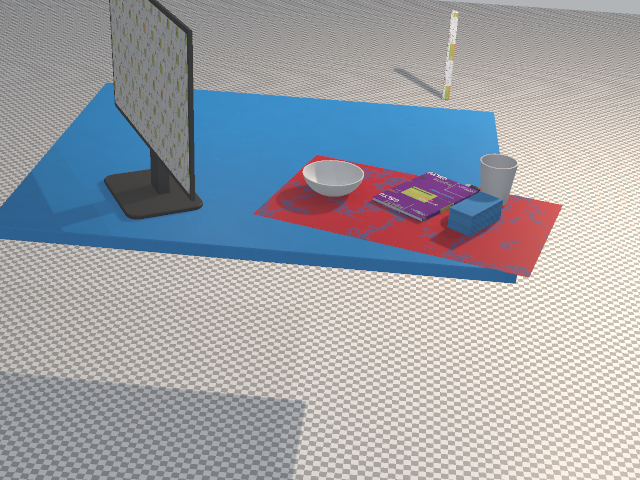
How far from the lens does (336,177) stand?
2.33m

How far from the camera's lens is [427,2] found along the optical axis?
21.056 feet

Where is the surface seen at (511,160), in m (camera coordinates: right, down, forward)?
(0.426, -0.177, 2.263)

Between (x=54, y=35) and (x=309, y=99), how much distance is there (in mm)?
3103

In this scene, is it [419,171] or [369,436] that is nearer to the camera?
[419,171]

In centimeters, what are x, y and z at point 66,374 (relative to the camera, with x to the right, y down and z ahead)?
(-69.9, 37.1, 280.4)

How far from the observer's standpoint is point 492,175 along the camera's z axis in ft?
7.28

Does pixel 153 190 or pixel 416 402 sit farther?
pixel 416 402

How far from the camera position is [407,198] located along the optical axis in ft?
7.40

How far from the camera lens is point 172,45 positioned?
1911 millimetres

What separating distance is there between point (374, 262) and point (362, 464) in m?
0.72

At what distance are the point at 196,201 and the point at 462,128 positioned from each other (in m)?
0.82

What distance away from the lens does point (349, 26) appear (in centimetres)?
587.6

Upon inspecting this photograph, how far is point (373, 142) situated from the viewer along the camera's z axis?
100.65 inches

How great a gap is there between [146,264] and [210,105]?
813 millimetres

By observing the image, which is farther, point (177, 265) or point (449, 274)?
point (177, 265)

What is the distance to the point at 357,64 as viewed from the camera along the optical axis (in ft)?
17.31
